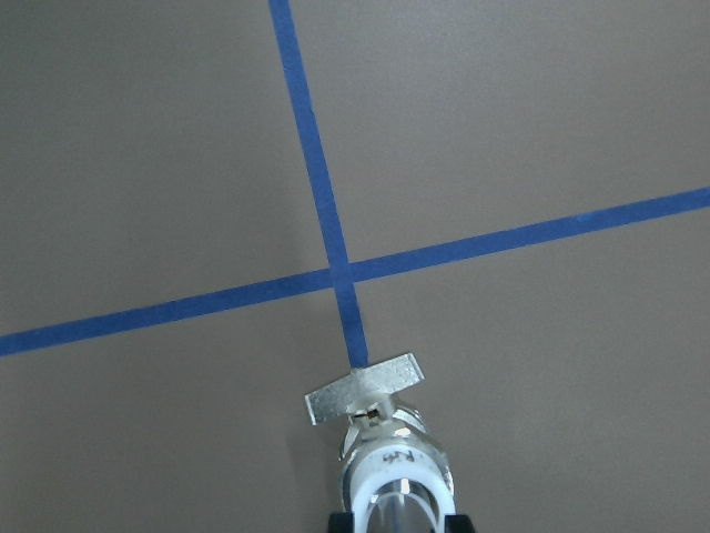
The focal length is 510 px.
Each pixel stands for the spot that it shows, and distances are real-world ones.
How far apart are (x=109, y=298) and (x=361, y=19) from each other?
0.615 ft

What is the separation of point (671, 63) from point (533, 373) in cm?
17.3

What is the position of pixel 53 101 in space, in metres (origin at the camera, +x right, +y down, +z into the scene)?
(-0.150, -0.081, 0.254)

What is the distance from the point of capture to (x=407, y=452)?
180 mm

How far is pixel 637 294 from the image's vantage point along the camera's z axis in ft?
0.851

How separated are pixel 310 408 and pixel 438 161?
13.5 centimetres

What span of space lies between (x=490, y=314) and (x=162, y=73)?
0.204 meters

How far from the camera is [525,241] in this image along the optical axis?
25.8 cm

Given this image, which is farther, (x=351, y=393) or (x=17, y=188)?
(x=17, y=188)

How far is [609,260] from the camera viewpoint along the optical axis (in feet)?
0.850

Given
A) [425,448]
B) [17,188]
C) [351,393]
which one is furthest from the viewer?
[17,188]

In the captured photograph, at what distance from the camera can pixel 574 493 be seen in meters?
0.259

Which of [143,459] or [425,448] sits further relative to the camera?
[143,459]

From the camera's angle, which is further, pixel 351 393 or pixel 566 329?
pixel 566 329

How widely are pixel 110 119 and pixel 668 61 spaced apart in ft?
0.928

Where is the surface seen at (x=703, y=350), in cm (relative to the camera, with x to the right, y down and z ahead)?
(17.8, 4.4, 26.0)

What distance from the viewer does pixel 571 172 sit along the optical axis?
0.259 m

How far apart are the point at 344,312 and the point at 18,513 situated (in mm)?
191

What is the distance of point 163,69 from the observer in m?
0.255

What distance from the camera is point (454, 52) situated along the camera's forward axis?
0.257 meters

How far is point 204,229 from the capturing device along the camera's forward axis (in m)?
0.255

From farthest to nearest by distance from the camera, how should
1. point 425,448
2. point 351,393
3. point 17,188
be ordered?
1. point 17,188
2. point 351,393
3. point 425,448

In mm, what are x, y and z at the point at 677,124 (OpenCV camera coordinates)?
(164, -71, 260)
